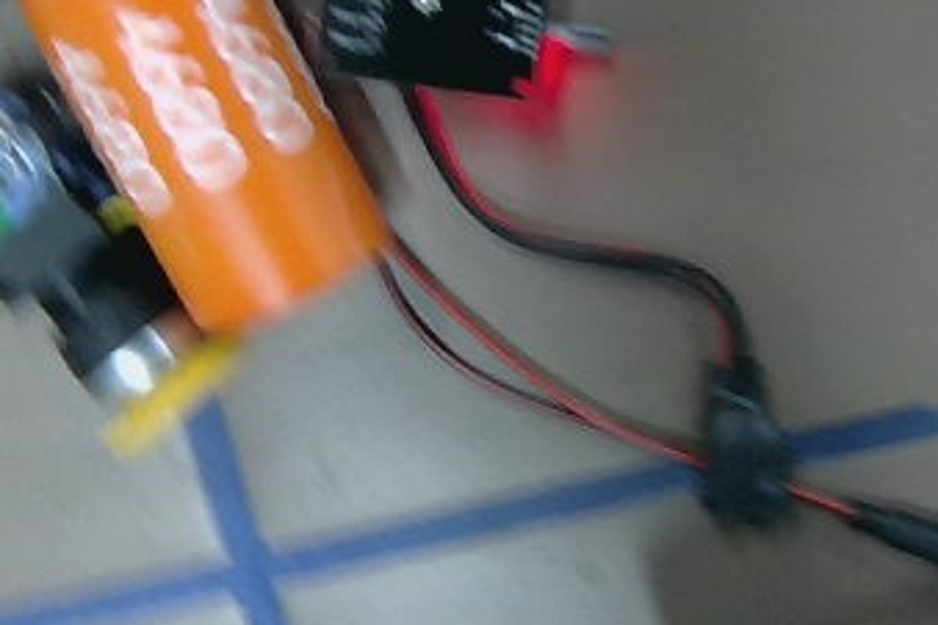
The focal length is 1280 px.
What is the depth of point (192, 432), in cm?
31.0
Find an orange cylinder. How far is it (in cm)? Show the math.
Position in the image: (150, 12)
Edge pixels: (106, 161), (301, 61)
Apparent size = sqrt((301 - 106)^2 + (161 - 61)^2) = 219 px
Actual size: about 4.4 cm
Distance = focal length * actual size / apparent size = 1280 * 4.4 / 219 = 25.7 cm
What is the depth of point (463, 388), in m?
0.315
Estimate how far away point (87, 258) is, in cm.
27.5
